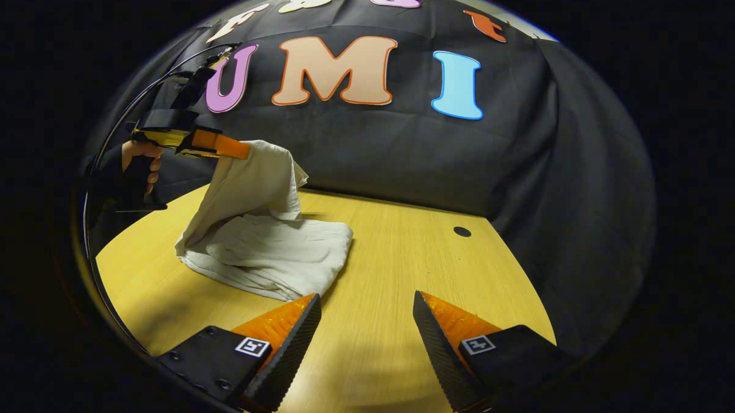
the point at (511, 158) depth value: 0.462 m.
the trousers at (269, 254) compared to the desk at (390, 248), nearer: The trousers.
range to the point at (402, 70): 0.415 m.
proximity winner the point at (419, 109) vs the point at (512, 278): The point at (512, 278).
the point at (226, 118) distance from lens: 0.505 m.
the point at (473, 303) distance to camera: 0.260 m.
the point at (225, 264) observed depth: 0.245 m.
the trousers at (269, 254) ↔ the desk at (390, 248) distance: 0.242 m.
